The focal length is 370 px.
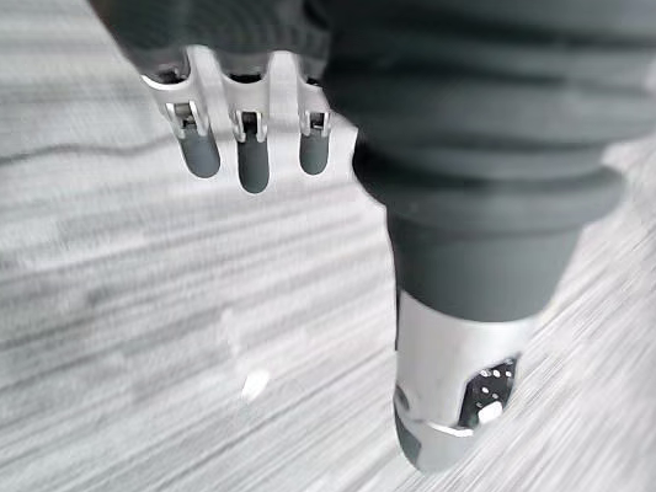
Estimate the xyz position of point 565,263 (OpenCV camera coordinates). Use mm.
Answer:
(46, 3, 74)

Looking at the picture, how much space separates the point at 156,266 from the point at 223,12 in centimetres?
51.3

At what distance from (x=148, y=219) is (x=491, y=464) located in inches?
46.85

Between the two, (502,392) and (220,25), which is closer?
(220,25)

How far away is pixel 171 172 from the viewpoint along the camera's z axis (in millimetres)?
525

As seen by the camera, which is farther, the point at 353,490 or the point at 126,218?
the point at 353,490

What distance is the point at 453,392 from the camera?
8.8 centimetres

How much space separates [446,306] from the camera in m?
0.07

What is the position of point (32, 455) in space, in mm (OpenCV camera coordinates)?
(-366, 260, 448)

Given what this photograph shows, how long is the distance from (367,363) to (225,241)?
1.316 ft

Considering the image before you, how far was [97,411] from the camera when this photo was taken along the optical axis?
0.48 metres

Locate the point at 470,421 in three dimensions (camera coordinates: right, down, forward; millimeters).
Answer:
(36, 45, 96)

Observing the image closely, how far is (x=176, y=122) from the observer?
5.68 inches

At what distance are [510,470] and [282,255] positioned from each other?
112.7cm

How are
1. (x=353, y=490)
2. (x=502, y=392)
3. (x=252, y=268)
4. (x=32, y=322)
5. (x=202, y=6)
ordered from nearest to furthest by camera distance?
1. (x=202, y=6)
2. (x=502, y=392)
3. (x=32, y=322)
4. (x=252, y=268)
5. (x=353, y=490)

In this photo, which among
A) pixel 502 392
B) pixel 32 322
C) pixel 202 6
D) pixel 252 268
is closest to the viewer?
pixel 202 6

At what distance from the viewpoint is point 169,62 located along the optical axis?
8.8 cm

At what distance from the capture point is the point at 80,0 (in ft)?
1.48

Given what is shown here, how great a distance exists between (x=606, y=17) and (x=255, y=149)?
0.476ft

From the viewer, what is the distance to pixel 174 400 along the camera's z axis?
1.773 ft

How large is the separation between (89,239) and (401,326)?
1.649 ft

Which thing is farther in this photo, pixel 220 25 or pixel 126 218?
pixel 126 218

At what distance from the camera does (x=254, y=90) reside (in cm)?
13.2
